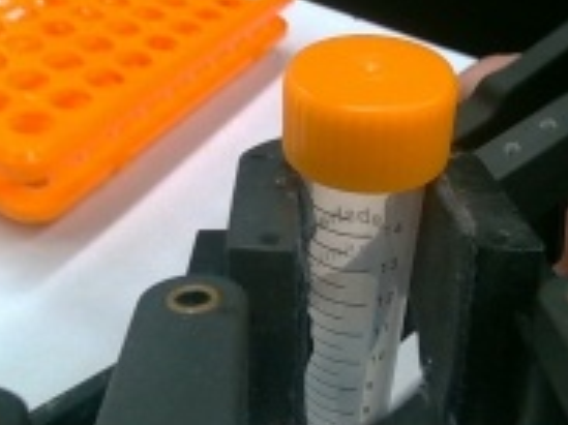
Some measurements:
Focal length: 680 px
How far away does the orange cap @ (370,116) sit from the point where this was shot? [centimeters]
approx. 8.1 centimeters
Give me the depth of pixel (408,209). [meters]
approx. 0.091 meters
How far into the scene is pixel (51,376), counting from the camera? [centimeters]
approx. 23.3 centimeters
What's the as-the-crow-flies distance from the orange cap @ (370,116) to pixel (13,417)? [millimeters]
approx. 50 millimeters
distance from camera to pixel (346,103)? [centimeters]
approx. 8.1 centimeters
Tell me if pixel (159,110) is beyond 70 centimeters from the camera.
no
